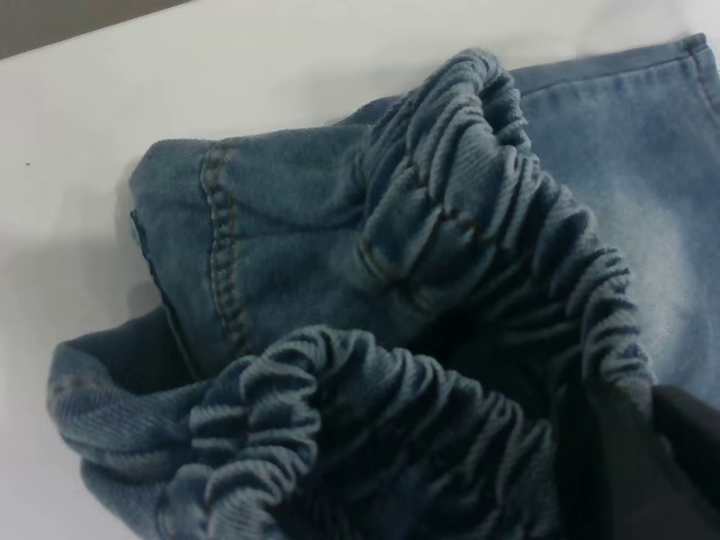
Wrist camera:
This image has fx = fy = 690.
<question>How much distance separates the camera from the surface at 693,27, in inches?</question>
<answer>16.3 in</answer>
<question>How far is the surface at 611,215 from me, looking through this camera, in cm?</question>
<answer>33.9 cm</answer>
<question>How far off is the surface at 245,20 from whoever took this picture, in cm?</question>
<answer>29.3 cm</answer>
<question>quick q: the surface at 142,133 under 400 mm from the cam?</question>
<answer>yes</answer>
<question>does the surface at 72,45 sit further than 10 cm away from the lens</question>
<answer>yes</answer>
